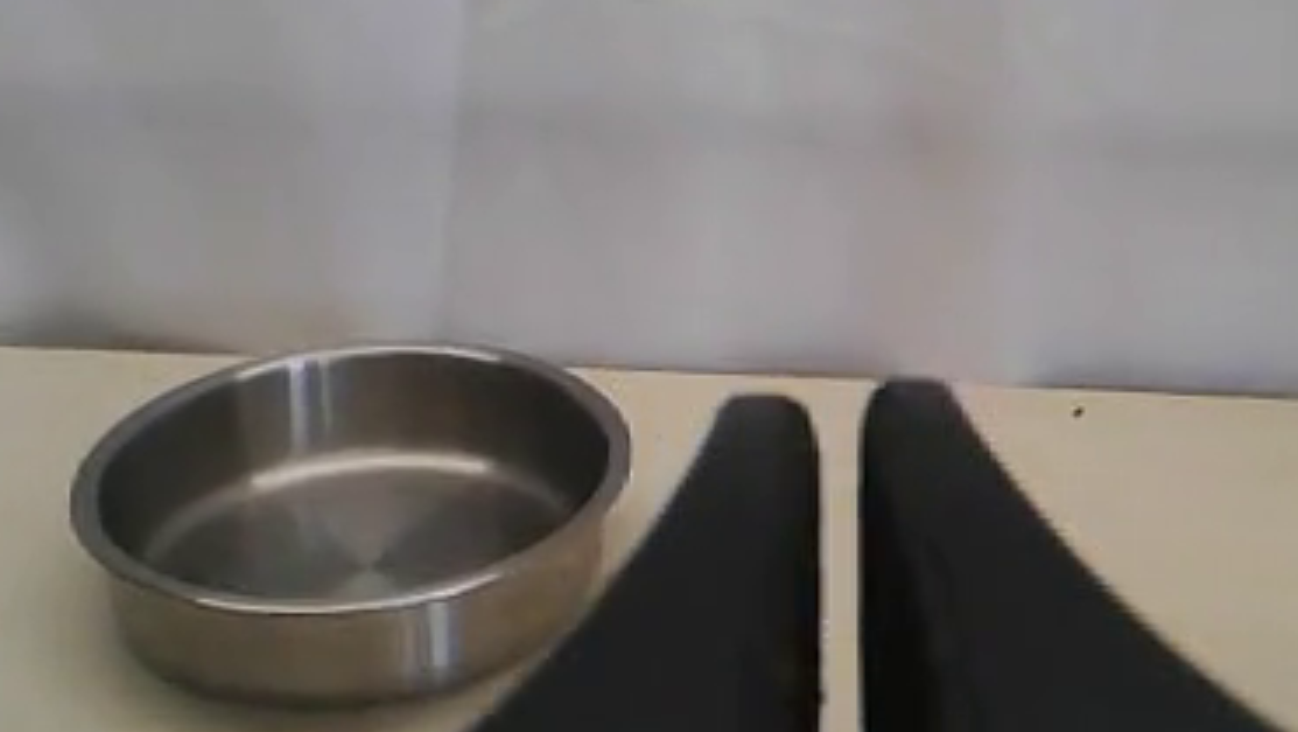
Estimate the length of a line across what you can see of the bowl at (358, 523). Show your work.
Real span ≈ 16.1 cm
Edges: (75, 525), (600, 525)
Apparent span = 600 - 75 = 525 px
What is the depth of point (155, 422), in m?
0.598
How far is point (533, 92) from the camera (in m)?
0.707
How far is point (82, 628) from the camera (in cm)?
55.7
